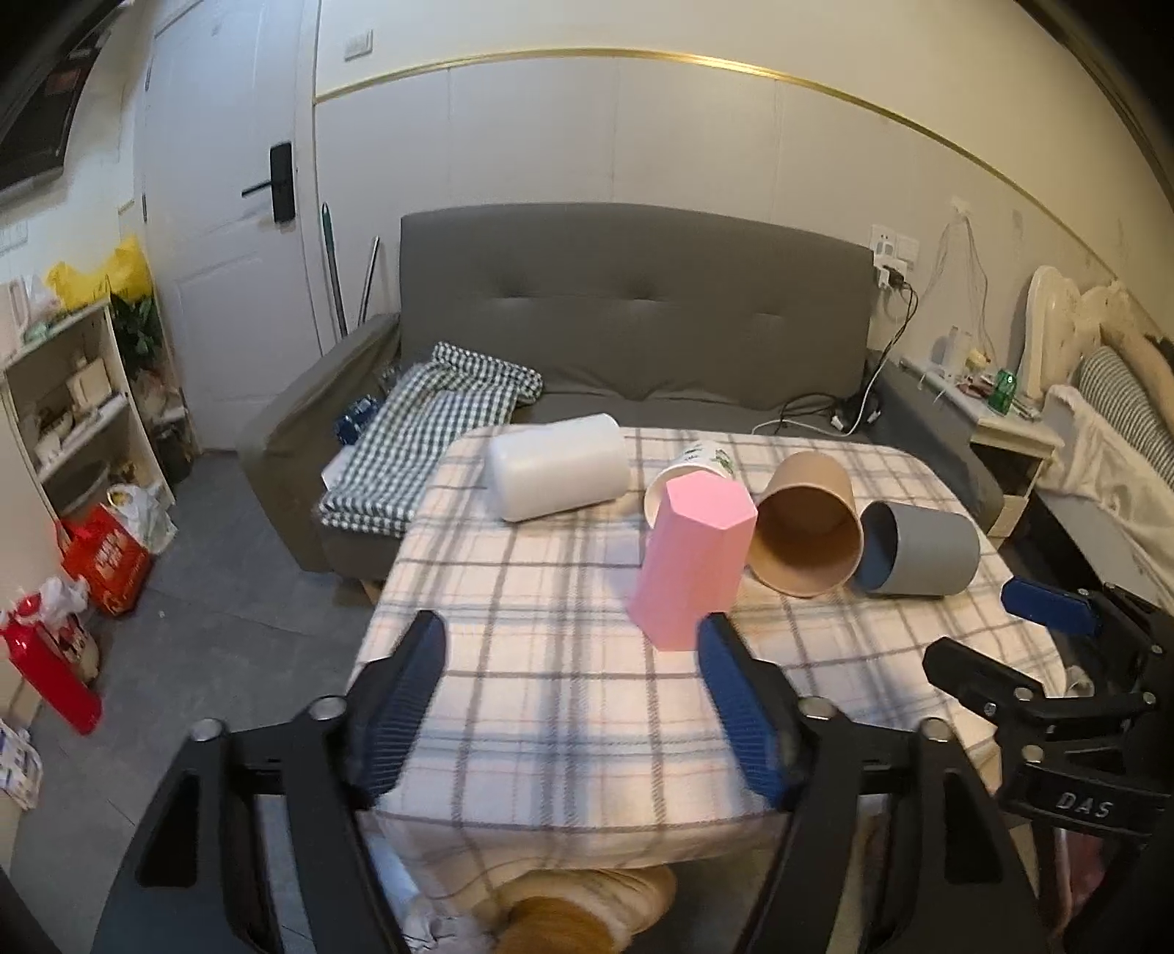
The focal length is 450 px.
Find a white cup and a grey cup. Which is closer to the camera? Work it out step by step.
White cup: pixel (558, 465), depth ≈ 32.4 cm
Grey cup: pixel (921, 551), depth ≈ 24.7 cm
Depths: 24.7 < 32.4
Closer to the camera: grey cup
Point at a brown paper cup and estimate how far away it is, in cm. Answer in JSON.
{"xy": [806, 524], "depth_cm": 33.4}
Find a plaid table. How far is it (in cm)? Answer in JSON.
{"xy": [558, 661], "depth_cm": 25.3}
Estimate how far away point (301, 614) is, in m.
0.868
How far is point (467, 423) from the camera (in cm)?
79.2
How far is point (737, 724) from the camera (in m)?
0.085
